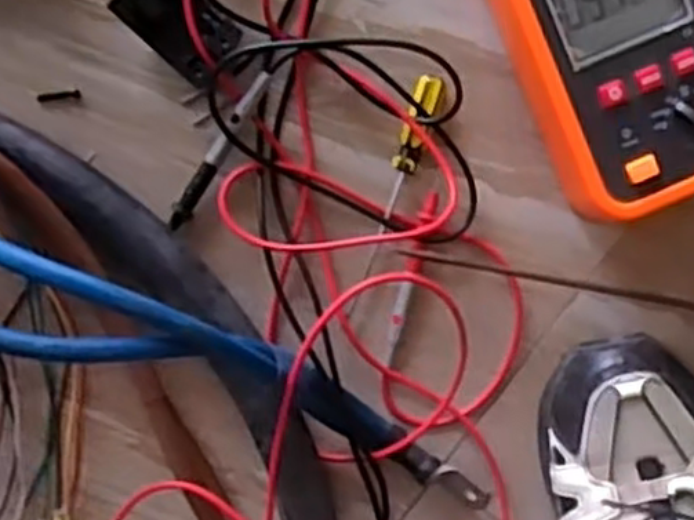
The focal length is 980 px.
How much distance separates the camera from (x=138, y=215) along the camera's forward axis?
52.3 cm

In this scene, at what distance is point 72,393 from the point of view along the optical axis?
0.557 m

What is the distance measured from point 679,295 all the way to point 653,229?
0.042 m

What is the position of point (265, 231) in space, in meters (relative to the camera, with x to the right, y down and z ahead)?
(-0.043, -0.015, 0.533)

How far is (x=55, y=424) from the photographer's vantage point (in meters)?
0.557

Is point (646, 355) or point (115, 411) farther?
point (115, 411)

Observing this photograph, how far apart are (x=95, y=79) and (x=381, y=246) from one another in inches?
7.02

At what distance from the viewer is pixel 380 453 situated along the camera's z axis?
539 millimetres

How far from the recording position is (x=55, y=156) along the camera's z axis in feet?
1.715

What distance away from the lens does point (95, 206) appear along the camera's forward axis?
52.2cm

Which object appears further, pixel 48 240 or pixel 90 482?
pixel 90 482

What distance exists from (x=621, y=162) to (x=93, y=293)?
0.862 feet

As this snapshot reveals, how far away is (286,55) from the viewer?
0.542 m

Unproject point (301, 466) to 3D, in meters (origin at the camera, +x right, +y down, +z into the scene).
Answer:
(-0.024, 0.112, 0.526)

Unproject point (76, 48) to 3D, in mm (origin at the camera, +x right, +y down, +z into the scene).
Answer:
(-143, -112, 546)

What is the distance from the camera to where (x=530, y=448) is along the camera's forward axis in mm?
555

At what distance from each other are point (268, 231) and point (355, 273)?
5.3cm

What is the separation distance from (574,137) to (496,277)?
0.097m

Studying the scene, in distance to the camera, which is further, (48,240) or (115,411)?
(115,411)

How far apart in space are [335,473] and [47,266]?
20.1cm

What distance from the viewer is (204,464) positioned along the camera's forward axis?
0.547 meters
